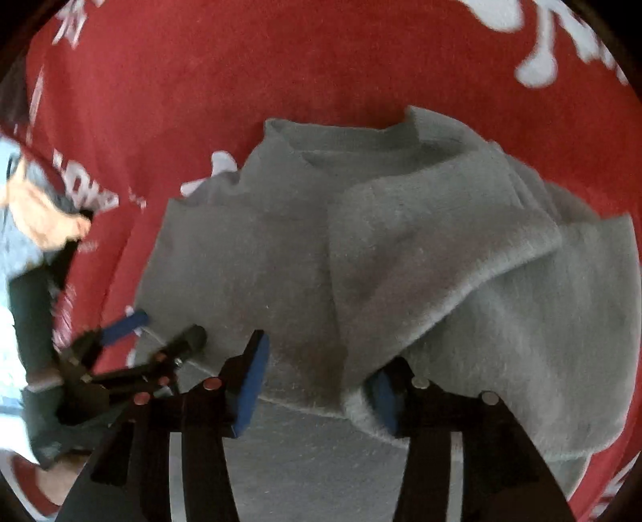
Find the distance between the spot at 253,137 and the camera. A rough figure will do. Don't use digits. Twenty-two centimetres
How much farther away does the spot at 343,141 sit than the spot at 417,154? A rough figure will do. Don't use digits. Three centimetres
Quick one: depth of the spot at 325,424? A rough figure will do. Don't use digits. Thirteen centimetres
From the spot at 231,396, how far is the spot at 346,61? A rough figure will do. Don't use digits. Twenty centimetres
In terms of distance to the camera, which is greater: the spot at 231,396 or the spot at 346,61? The spot at 346,61
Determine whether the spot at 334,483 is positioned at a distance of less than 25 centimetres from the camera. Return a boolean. True
